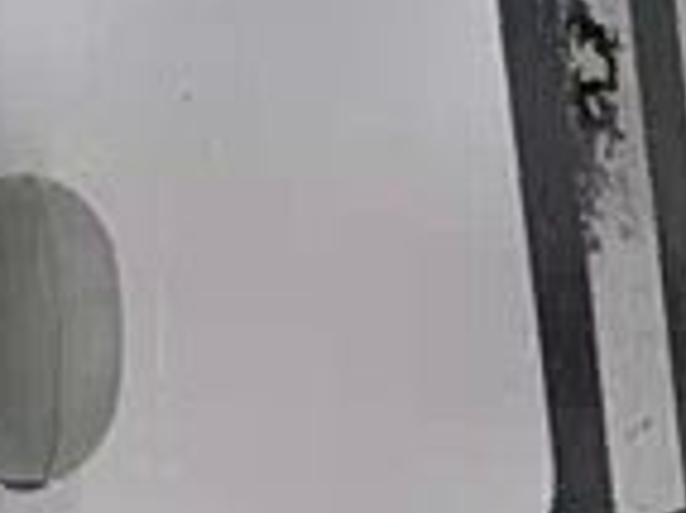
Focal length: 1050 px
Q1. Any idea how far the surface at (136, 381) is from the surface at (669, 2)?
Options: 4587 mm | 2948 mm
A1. 2948 mm

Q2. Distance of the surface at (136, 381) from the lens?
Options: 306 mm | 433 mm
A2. 306 mm

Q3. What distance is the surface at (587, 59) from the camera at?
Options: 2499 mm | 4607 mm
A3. 2499 mm

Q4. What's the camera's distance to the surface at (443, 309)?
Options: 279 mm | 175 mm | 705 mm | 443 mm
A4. 443 mm

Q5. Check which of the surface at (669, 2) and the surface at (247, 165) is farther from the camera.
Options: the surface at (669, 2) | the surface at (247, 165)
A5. the surface at (669, 2)

